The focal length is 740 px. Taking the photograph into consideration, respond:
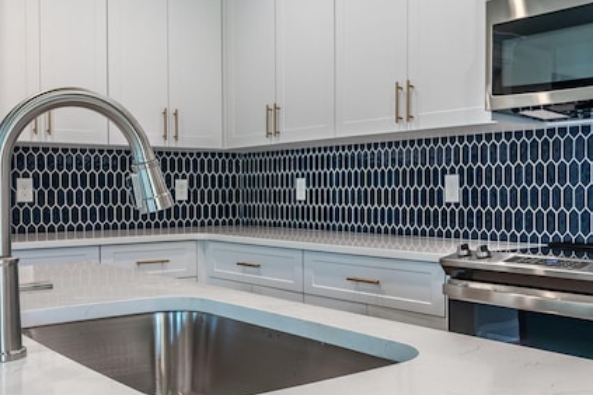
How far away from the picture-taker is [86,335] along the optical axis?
1.49 meters

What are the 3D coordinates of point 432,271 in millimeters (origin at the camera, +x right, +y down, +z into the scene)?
(489, 265, 2627)

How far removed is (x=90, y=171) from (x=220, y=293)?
2.73 metres

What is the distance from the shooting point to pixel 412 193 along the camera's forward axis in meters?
3.51

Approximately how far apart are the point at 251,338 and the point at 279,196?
2.99m

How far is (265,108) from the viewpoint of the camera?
3977 mm

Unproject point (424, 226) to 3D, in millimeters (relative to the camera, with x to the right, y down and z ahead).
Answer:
(602, 135, 3446)

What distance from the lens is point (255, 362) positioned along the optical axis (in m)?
1.40

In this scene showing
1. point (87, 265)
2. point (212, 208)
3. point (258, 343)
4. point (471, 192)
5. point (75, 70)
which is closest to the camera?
point (258, 343)

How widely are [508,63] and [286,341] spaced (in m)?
1.64

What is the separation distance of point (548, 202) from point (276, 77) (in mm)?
1616

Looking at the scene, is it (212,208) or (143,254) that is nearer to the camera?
(143,254)

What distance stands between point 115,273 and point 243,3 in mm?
2493

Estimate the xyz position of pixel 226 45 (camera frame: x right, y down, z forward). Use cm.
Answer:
(-40, -88, 429)

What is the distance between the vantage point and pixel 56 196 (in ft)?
13.3

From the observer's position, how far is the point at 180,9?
4.16m

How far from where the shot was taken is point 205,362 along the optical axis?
154 cm

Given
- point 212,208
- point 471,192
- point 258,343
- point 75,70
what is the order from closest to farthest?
1. point 258,343
2. point 471,192
3. point 75,70
4. point 212,208

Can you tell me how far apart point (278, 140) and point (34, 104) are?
2.93 meters

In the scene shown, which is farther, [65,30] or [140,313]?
[65,30]

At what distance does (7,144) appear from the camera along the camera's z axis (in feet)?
3.21

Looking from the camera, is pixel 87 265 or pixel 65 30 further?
pixel 65 30

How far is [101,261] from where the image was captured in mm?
3596
